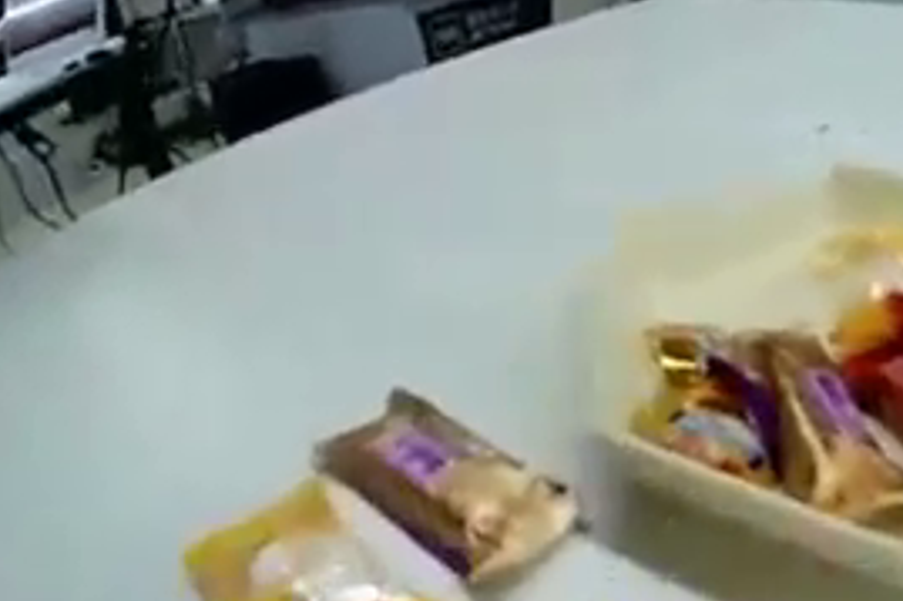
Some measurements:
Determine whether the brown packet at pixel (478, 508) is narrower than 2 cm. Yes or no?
no

